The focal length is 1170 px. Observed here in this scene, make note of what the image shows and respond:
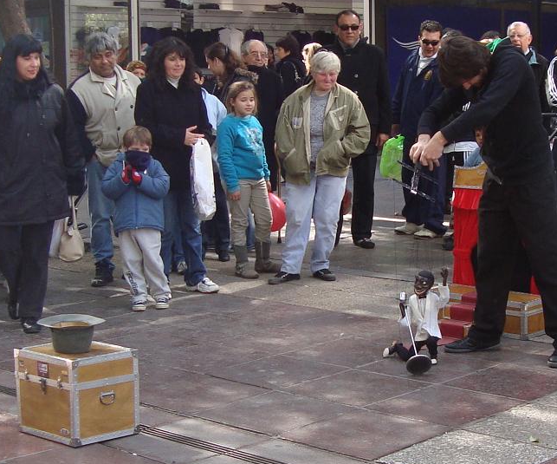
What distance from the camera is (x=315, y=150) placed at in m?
9.16

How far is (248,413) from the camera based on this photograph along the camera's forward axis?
5942 mm

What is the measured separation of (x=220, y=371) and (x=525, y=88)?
2.36m

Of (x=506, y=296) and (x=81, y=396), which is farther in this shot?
(x=506, y=296)

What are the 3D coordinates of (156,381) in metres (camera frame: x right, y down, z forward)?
(-0.68, 0.83, 6.59)

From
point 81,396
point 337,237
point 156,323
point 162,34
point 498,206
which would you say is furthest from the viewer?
point 162,34

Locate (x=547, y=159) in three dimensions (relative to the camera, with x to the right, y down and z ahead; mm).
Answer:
(1545, -417, 6707)

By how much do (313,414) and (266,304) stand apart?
2.69 meters

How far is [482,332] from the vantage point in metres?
7.00

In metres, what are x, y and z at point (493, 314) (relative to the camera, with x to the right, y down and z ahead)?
(1.27, 0.49, 6.97)

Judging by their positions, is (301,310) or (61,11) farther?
(61,11)

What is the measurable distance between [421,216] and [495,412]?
5.47 metres

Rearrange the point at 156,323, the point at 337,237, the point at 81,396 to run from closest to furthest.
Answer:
1. the point at 81,396
2. the point at 156,323
3. the point at 337,237

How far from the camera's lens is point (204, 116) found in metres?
9.07

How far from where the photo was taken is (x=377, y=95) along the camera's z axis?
431 inches

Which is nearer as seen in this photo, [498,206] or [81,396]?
[81,396]

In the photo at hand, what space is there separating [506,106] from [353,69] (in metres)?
4.38

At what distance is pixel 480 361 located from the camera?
6.83m

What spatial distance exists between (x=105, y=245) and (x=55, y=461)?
4326 millimetres

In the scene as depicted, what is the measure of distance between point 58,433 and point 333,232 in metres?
4.32

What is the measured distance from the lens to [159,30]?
1714 centimetres

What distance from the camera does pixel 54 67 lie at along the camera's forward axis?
758 inches

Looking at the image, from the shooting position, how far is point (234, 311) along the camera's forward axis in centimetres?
831
